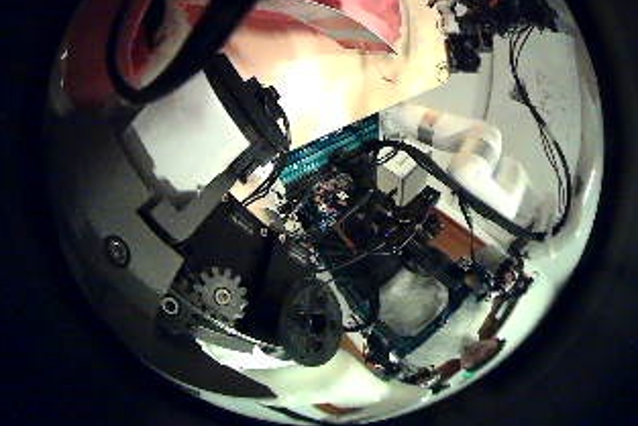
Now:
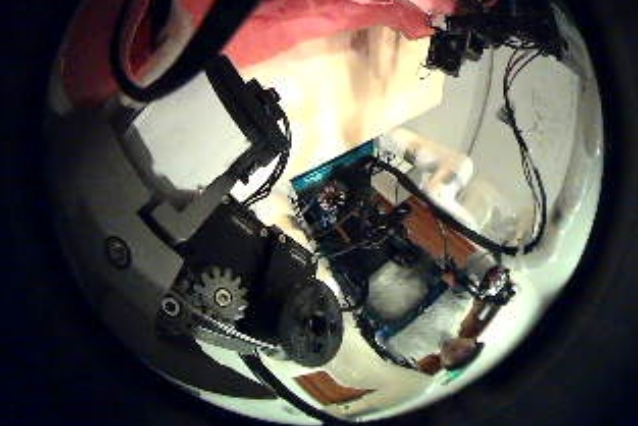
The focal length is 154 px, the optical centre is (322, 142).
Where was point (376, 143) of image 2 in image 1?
[381, 123]
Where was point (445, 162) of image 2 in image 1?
[472, 130]
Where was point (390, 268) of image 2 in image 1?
[404, 276]
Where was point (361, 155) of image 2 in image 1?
[364, 140]
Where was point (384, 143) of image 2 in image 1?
[390, 124]
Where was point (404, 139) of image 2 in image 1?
[415, 114]
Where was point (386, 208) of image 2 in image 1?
[395, 209]
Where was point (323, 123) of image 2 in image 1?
[312, 81]
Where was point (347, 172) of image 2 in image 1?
[348, 160]
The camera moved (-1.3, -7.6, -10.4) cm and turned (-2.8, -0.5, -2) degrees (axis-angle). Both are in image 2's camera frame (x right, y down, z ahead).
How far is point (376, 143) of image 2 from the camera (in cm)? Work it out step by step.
Same point in image 1: (381, 123)
Lens distortion: small
Corrected for the turn = (381, 123) rotated by (2.8, 0.5, 2) degrees = (384, 117)
Disparity in y = 117 − 143 = -26 px
Pixels from centre = 117 − 142 = -25 px
Depth = (focal length × move down − pixels from centre × move ahead) / disparity = (154 × (-7.6) − (-25) × (-10.4)) / (-26) = (-1170.4 − 260) / (-26) = -1430.4 / (-26) = 55.0 cm
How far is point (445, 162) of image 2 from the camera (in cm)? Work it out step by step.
Same point in image 1: (472, 130)
Lens distortion: too large to triangulate
Depth by eye ≈ 35.3 cm
